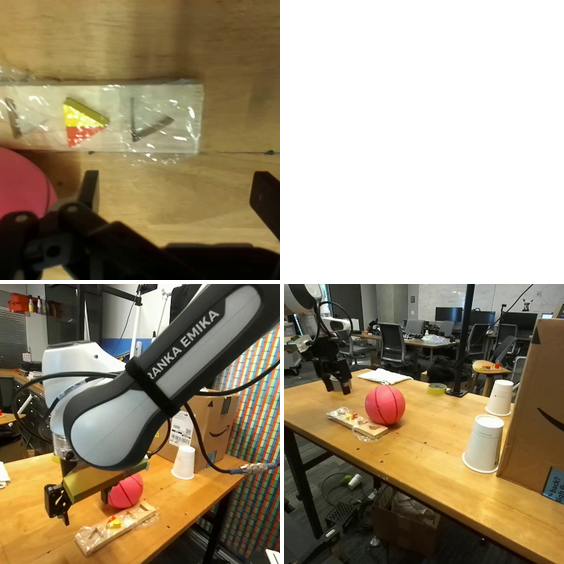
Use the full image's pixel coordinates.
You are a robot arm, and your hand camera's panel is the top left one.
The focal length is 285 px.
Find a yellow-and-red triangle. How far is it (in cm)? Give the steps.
Position in the image: (82, 124)
Opposite edges: (64, 123), (104, 117)
Size in the image = sqrt((104 - 64)**2 + (123 - 117)**2) = 40 px
True size ~ 2.9 cm
Distance = focal length * true size / size in the image = 285 * 2.9 / 40 = 20.7 cm
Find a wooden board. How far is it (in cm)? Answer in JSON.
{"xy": [53, 136], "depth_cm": 22.7}
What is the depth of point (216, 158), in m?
0.232
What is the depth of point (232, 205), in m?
0.249
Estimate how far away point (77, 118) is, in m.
0.203
